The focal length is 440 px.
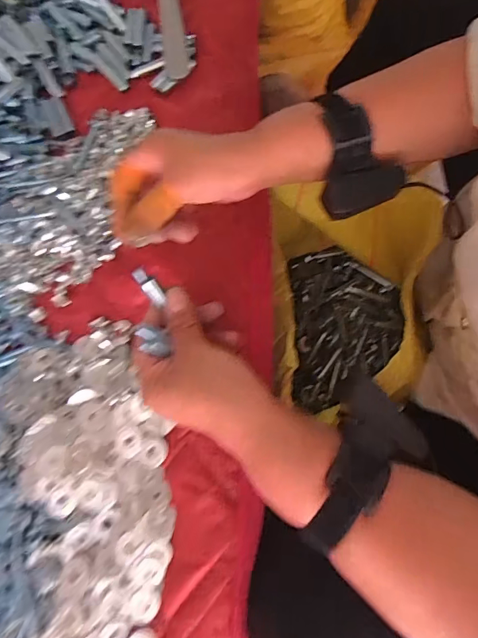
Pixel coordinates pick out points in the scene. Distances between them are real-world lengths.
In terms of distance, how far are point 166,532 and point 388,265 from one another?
339mm

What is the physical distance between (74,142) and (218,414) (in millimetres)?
321

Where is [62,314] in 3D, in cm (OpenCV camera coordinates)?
(-16.0, -1.2, 42.8)

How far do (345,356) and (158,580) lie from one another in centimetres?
31.6

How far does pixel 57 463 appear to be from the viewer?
39.5 cm

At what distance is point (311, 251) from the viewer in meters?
0.595

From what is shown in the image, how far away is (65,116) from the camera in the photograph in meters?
0.442

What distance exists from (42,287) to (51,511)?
0.186 meters

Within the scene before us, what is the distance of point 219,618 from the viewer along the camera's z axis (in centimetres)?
37.3

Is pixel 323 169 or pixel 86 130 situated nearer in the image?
pixel 323 169

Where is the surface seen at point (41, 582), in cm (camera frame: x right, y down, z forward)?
(-14.5, 18.9, 39.3)

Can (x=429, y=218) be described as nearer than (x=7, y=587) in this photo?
No

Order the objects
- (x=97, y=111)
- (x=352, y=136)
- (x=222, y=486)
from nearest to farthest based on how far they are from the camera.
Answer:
(x=352, y=136) → (x=222, y=486) → (x=97, y=111)

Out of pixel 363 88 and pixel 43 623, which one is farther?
pixel 43 623

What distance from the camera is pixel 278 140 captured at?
310mm

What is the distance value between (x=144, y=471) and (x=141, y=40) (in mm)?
426

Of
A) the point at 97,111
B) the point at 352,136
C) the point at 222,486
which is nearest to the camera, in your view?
the point at 352,136

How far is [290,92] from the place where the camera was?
0.703 m

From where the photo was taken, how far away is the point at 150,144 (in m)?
0.317

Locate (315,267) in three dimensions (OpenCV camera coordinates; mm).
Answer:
(110, -79, 598)

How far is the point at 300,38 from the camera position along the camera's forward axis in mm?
784

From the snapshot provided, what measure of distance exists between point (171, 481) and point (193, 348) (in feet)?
0.440

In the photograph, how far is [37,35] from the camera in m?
0.439
